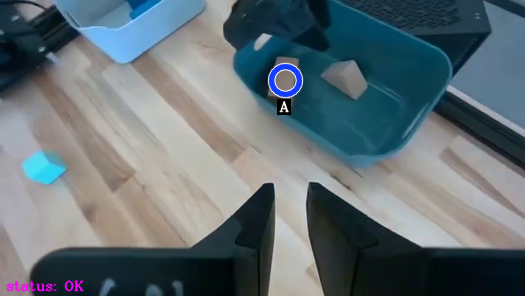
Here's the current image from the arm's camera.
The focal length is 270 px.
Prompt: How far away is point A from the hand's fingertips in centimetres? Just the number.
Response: 25.3

